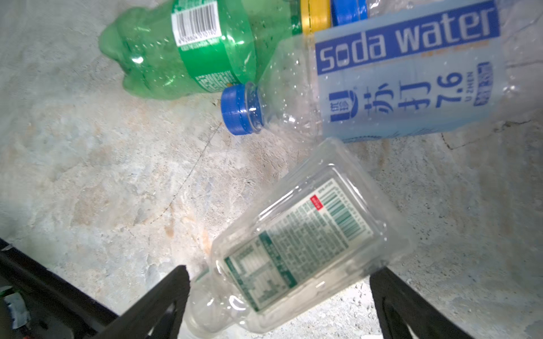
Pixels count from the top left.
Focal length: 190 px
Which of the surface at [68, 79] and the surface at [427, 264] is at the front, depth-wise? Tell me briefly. I'd say the surface at [427, 264].
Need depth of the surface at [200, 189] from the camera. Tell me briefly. Approximately 6.9 inches.
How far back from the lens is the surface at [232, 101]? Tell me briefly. 4.8 inches or so.
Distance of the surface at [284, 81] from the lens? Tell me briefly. I'd estimate 4.2 inches.
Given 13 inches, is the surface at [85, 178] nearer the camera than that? Yes.
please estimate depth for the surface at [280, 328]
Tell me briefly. It's roughly 6.0 inches from the lens.
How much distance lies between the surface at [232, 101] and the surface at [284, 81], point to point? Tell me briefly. That's roughly 1.5 inches.
